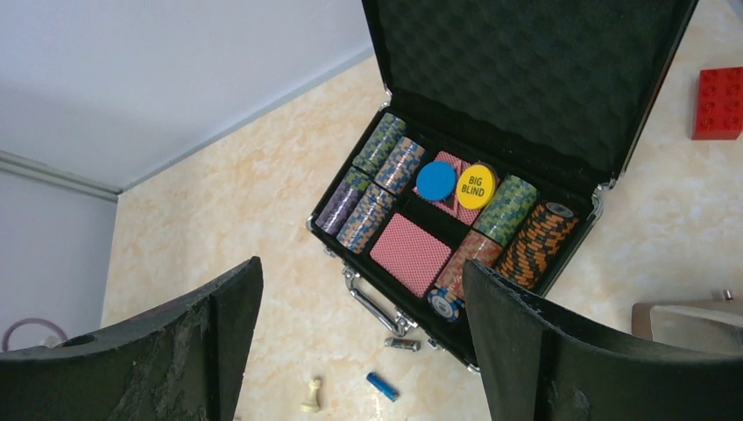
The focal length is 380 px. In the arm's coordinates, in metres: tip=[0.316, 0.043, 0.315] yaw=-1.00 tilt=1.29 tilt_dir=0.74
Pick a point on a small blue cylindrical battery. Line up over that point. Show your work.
Small blue cylindrical battery: pixel (383, 386)
Where the gripper would land: (514, 325)
Gap right in the image ≈ -0.155 m
Gap up in the image ≈ -0.061 m
Image right, in the arm's axes = (cos(yaw), sin(yaw)) = (cos(-1.00), sin(-1.00)) = (0.540, -0.841)
Image up, in the arm's axes = (-sin(yaw), cos(yaw)) = (0.841, 0.540)
Move = gap right × image right + gap up × image up = -0.155 × (0.540, -0.841) + (-0.061) × (0.841, 0.540) = (-0.135, 0.097) m
Target = tip + move = (0.316, 0.043) + (-0.135, 0.097) = (0.181, 0.140) m
Length of the move = √((-0.135)² + 0.097²) = 0.166 m
Lined up already (within 0.02 m)? 0.166 ≥ 0.02, so no
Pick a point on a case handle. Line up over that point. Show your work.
Case handle: pixel (400, 324)
Where the gripper would land: (514, 325)
Gap right in the image ≈ -0.118 m
Gap up in the image ≈ 0.005 m
Image right, in the arm's axes = (cos(yaw), sin(yaw)) = (cos(-1.00), sin(-1.00)) = (0.540, -0.841)
Image up, in the arm's axes = (-sin(yaw), cos(yaw)) = (0.841, 0.540)
Move = gap right × image right + gap up × image up = -0.118 × (0.540, -0.841) + 0.005 × (0.841, 0.540) = (-0.060, 0.102) m
Target = tip + move = (0.316, 0.043) + (-0.060, 0.102) = (0.256, 0.145) m
Length of the move = √((-0.060)² + 0.102²) = 0.118 m
Lined up already (within 0.02 m)? 0.118 ≥ 0.02, so no
